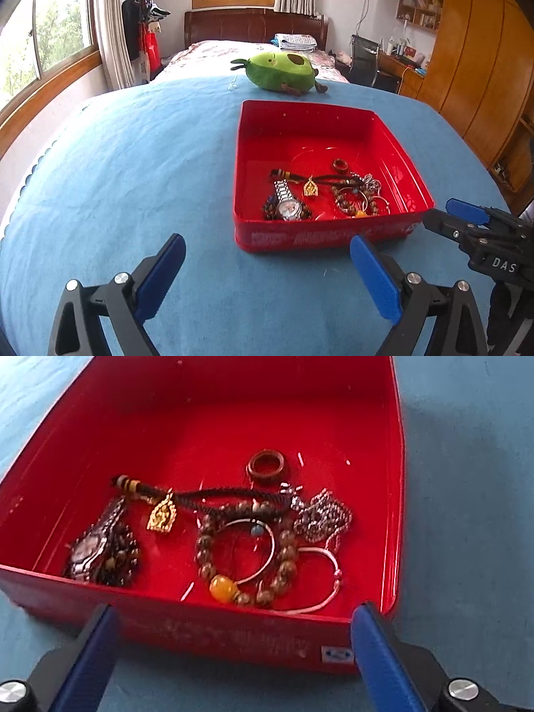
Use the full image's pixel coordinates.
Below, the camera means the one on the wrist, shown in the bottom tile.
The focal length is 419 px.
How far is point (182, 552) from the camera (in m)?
0.269
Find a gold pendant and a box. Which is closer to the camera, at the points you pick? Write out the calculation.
Gold pendant: pixel (160, 518), depth ≈ 28.0 cm
Box: pixel (222, 416), depth ≈ 35.2 cm
Compare the depths: 28.0 < 35.2
Answer: gold pendant
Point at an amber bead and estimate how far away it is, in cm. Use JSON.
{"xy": [222, 588], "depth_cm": 22.4}
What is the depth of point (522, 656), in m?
0.172
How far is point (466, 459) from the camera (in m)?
0.264
